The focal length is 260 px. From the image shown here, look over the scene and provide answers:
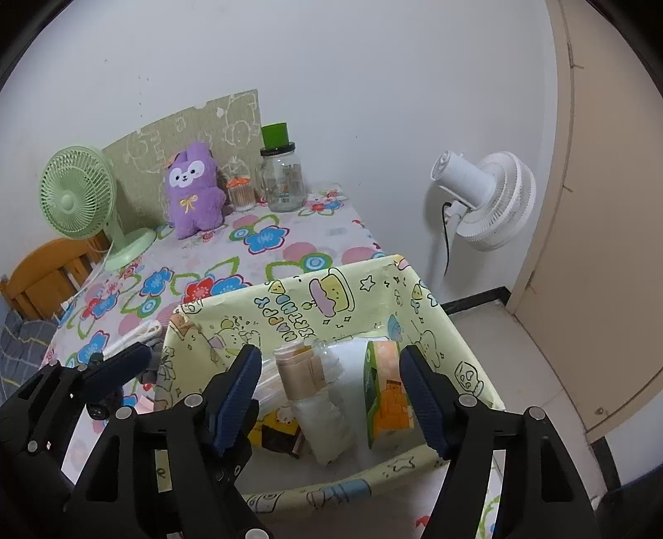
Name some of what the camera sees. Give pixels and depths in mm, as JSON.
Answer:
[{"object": "green-orange pack", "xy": [387, 398], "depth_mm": 148}, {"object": "beige roll", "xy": [304, 375], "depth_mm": 159}, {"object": "yellow-green cartoon-print fabric box", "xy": [310, 302], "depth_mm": 204}]

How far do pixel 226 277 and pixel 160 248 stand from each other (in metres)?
0.26

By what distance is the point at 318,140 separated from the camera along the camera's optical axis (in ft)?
1.83

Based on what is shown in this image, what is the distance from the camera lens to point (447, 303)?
42.84 inches

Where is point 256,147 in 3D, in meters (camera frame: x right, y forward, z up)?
(-0.178, 0.539, 0.331)

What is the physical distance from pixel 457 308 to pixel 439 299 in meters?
0.17

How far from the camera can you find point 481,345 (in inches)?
39.46

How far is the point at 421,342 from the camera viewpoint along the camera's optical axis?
0.17 m

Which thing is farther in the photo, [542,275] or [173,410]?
[542,275]

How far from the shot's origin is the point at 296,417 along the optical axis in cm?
16.1

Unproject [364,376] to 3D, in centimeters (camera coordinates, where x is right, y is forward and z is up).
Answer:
(2.9, 20.1, -7.7)

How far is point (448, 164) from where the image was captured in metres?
0.49

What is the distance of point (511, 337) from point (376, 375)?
1.22 metres

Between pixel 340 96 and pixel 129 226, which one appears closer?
pixel 340 96

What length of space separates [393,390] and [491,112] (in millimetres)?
855

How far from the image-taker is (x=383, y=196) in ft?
2.26

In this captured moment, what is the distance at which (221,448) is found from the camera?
0.06 metres

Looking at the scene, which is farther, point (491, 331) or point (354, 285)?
point (491, 331)
